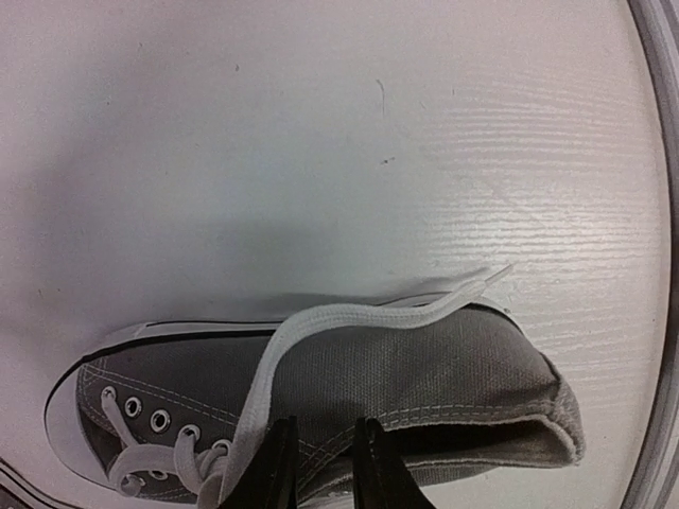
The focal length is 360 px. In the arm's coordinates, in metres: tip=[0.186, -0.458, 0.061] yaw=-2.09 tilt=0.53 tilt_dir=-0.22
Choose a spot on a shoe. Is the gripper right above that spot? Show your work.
Shoe: pixel (161, 416)
Going straight down, the gripper lands at: (331, 430)
Gap right in the image ≈ -0.068 m
Gap up in the image ≈ -0.011 m, after correcting for the viewing angle (in raw pixels, the point is above the landing spot)
Image right, in the arm's axes = (cos(yaw), sin(yaw)) = (cos(-2.09), sin(-2.09)) = (-0.496, -0.868)
Image up, in the arm's axes = (-sin(yaw), cos(yaw)) = (0.868, -0.496)
Move = gap right × image right + gap up × image up = -0.068 × (-0.496, -0.868) + (-0.011) × (0.868, -0.496) = (0.024, 0.064) m
Target = tip + move = (0.186, -0.458) + (0.024, 0.064) = (0.210, -0.394) m
Distance to move = √(0.024² + 0.064²) = 0.068 m
Lined up (within 0.02 m)? 0.068 ≥ 0.02, so no
